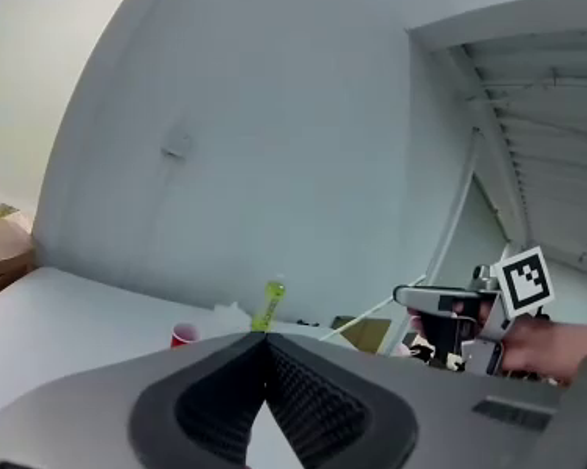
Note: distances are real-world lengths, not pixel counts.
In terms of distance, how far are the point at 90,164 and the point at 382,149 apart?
1.229 meters

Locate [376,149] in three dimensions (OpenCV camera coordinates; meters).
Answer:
(0.413, -0.415, 1.104)

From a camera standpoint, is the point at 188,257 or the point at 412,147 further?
the point at 412,147

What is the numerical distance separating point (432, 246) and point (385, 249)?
63.5 centimetres

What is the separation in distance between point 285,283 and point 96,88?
1003 mm

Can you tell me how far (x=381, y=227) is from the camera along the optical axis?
1272 mm

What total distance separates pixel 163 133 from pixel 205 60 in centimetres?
28.5

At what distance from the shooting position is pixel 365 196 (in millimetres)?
1139

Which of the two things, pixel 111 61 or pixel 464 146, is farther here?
pixel 464 146

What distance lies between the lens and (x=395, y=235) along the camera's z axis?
1.367 m

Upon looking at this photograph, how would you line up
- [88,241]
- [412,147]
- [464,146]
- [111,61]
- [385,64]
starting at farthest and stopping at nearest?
[464,146] → [412,147] → [385,64] → [88,241] → [111,61]

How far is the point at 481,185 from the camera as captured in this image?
2.087m

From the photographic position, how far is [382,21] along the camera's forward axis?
930 mm

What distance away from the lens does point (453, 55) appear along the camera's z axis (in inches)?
45.08

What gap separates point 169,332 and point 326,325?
0.902 m

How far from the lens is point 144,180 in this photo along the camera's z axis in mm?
641

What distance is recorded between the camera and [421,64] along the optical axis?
3.766 feet

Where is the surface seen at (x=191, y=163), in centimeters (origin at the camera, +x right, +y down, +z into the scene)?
(-32.9, -23.3, 70.3)

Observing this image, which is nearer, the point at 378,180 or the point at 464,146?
the point at 378,180

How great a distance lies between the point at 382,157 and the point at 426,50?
32.47 inches

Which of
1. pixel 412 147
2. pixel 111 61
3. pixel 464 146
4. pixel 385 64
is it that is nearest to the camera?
pixel 111 61

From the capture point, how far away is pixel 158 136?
0.627 meters

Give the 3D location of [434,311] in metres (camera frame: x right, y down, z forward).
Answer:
(0.177, 0.097, 0.272)
